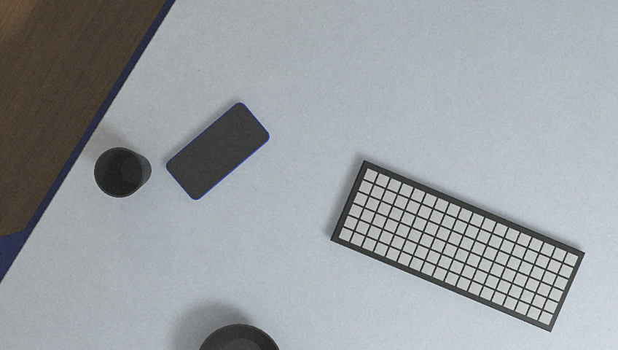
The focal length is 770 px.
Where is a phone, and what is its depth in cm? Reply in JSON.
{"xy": [217, 151], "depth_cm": 115.0}
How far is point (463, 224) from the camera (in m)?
1.144
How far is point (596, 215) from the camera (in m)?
1.161
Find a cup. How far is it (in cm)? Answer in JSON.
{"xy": [121, 172], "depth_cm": 115.5}
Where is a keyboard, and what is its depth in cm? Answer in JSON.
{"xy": [457, 246], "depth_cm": 114.9}
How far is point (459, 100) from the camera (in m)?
1.154
